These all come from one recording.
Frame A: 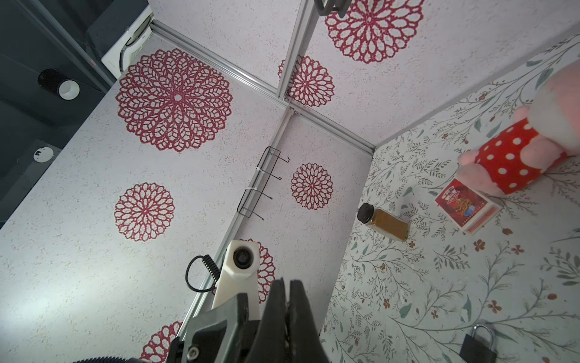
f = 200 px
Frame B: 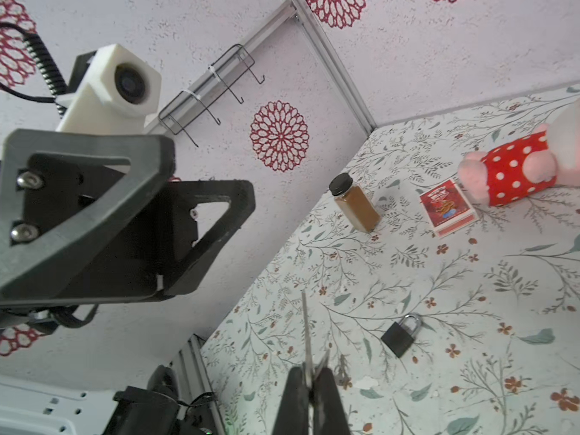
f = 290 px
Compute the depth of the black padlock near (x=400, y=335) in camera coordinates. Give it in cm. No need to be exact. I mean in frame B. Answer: 33
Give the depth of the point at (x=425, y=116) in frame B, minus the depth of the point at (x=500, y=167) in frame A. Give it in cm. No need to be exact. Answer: 43
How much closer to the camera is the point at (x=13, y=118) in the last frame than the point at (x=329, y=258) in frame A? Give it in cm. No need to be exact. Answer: 20
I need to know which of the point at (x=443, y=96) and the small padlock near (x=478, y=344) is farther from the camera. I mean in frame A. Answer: point at (x=443, y=96)
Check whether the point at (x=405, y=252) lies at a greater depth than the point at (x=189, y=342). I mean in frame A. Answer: yes
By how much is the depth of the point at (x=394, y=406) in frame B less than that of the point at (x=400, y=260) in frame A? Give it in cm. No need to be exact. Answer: 14
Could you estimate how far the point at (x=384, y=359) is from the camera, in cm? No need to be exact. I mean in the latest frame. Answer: 34
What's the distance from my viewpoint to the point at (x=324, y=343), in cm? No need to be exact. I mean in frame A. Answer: 56
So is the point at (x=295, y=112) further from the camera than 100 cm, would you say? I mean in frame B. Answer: no
